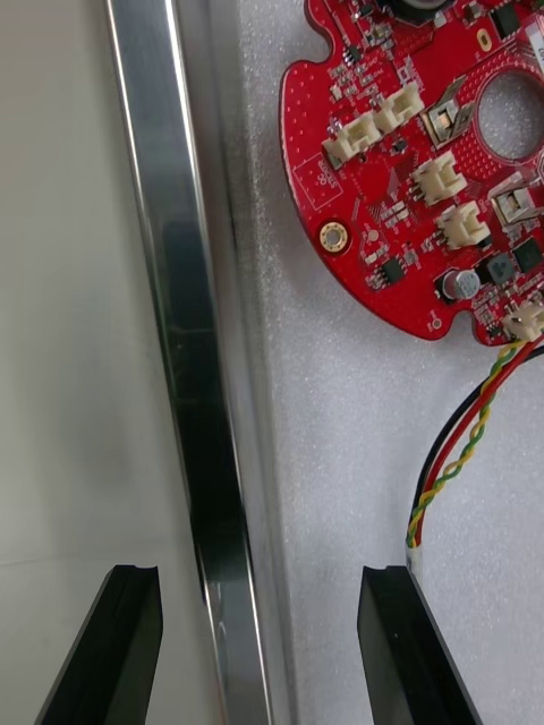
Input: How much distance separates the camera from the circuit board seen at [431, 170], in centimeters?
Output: Depth: 9.2cm.
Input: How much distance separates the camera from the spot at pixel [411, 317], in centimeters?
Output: Depth: 10.0cm.
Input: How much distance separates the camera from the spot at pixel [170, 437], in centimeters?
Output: Depth: 12.0cm.
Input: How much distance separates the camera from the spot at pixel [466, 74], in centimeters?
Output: Depth: 9.3cm.
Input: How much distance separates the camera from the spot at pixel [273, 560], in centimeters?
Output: Depth: 12.6cm.
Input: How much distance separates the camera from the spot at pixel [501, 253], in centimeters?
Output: Depth: 10.1cm.
